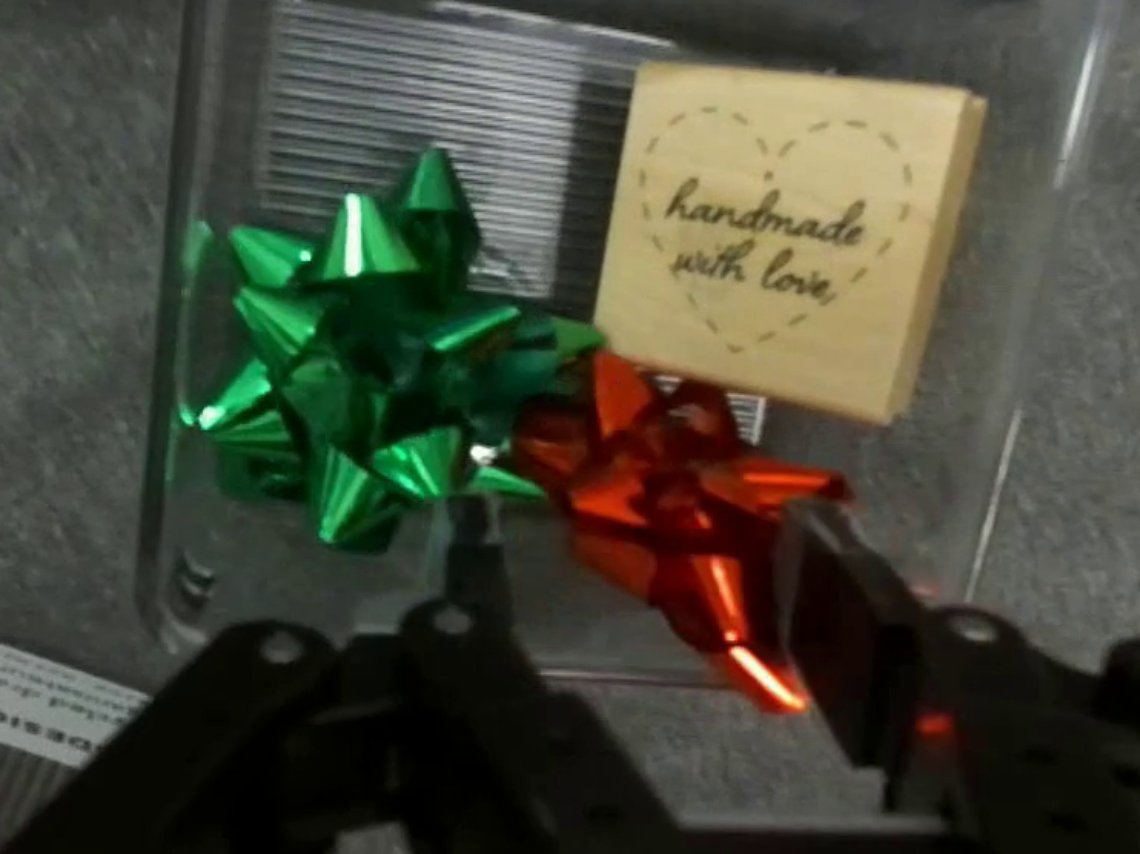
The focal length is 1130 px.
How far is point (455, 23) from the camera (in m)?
0.20
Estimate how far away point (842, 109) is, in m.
0.17
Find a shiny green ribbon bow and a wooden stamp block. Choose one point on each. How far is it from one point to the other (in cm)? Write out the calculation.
Shiny green ribbon bow: at (372, 364), depth ≈ 17.8 cm
Wooden stamp block: at (785, 235), depth ≈ 17.8 cm
Difference across the image ≈ 6.8 cm
Depth difference = 17.8 - 17.8 = 0.0 cm
Distance = sqrt(difference across the image^2 + depth difference^2) = sqrt(6.8^2 + 0.0^2) = 6.8 cm
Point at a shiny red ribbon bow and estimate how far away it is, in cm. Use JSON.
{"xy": [666, 483], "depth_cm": 17.6}
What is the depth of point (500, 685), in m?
0.11
